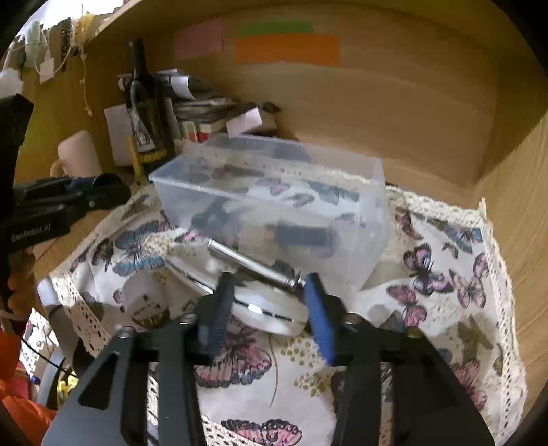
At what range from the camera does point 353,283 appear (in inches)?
7.48

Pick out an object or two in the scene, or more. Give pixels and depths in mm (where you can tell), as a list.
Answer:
- butterfly cloth (442, 308)
- silver tube (249, 261): 217 mm

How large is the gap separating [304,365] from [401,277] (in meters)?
0.140

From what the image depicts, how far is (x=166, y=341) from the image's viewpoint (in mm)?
61

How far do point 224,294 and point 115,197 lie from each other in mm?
125

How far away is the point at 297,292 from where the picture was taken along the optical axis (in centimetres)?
19.2

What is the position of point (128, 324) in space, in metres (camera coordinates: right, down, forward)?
(-0.135, 0.094, 0.156)

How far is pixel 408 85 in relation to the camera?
0.777ft

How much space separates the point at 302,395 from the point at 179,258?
18.0 cm

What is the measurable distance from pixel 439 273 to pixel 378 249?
13.4cm

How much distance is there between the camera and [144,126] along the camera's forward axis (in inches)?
11.36

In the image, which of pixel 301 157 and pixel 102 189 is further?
pixel 301 157

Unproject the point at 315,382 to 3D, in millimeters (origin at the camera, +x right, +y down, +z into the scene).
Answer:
(37, 118, 128)

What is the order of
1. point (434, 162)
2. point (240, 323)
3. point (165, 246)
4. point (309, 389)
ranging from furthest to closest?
point (434, 162)
point (165, 246)
point (240, 323)
point (309, 389)

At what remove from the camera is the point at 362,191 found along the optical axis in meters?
0.313

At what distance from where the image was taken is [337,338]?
0.221 ft

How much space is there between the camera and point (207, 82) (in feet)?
1.258
